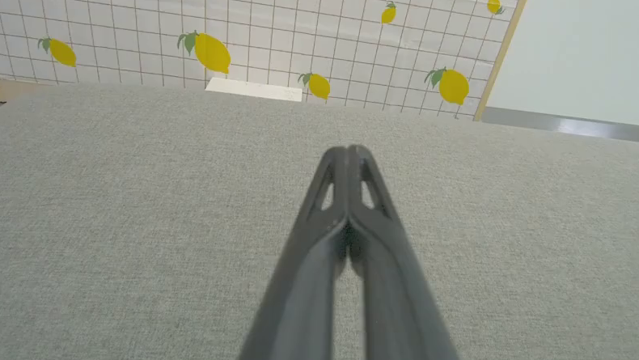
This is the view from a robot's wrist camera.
Depth of point (x=595, y=59) from the viewer? Report lengths in millimetres. Answer in a sentence. -> Point (x=595, y=59) sits 1119 mm from the camera.
Depth of point (x=629, y=300) from the viewer? Report lengths in millimetres. Answer in a sentence. -> Point (x=629, y=300) sits 266 mm from the camera.
Depth of point (x=636, y=248) from the viewer? Report lengths in millimetres. Answer in a sentence. -> Point (x=636, y=248) sits 308 mm from the camera.
Depth of point (x=256, y=150) from the viewer? Report lengths in millimetres. Answer in a sentence. -> Point (x=256, y=150) sits 348 mm from the camera.
Depth of point (x=510, y=256) from the viewer? Report lengths in millimetres. Answer in a sentence. -> Point (x=510, y=256) sits 283 mm from the camera.
Depth of point (x=248, y=209) from the viewer? Report lengths in millimetres. Answer in a sentence. -> Point (x=248, y=209) sits 288 mm from the camera.
How far from point (x=595, y=59) is point (x=248, y=209)? Report lengths in millimetres. Answer in a sentence. -> From point (x=248, y=209) to point (x=595, y=59) it is 1274 mm.
Find the distance between point (x=230, y=78) and the camera. Report lengths in millimetres. Answer in a sentence. -> Relative to the camera, point (x=230, y=78) sits at a depth of 948 mm.
